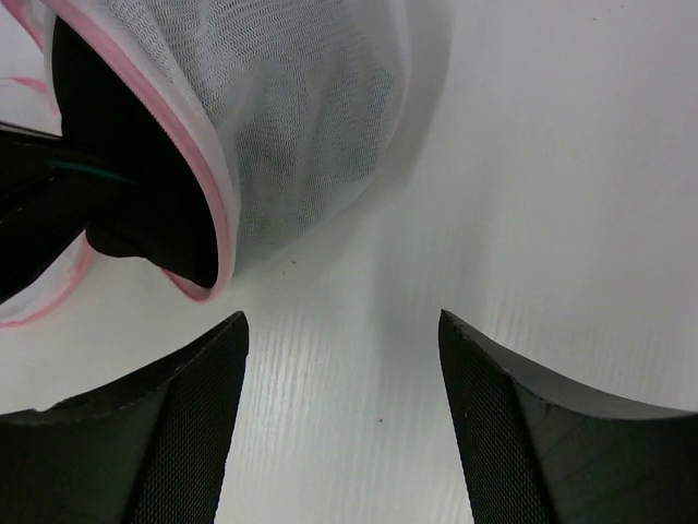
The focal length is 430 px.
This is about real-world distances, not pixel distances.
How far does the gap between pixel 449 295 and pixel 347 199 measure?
0.07m

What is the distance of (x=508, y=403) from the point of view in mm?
86

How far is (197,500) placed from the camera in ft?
0.32

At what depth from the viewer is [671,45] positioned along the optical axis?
0.673 ft

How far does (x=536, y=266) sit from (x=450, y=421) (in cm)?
8.9

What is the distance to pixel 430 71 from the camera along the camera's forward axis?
0.23 metres

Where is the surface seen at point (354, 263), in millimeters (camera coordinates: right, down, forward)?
(4, 0, 231)

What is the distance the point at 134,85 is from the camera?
120 millimetres

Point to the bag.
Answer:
(316, 120)

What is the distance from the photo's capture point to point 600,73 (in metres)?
0.21

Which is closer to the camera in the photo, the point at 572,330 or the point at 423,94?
the point at 572,330

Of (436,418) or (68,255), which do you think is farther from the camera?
(68,255)

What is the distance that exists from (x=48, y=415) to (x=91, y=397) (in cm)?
1.3

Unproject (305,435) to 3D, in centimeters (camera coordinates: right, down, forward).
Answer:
(-2.2, 9.4, 23.2)

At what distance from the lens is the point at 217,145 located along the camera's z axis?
137 mm

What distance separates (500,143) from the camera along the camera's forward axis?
219 mm

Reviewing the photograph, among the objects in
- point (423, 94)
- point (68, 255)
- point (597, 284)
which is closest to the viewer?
point (597, 284)

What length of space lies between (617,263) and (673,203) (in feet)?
0.12
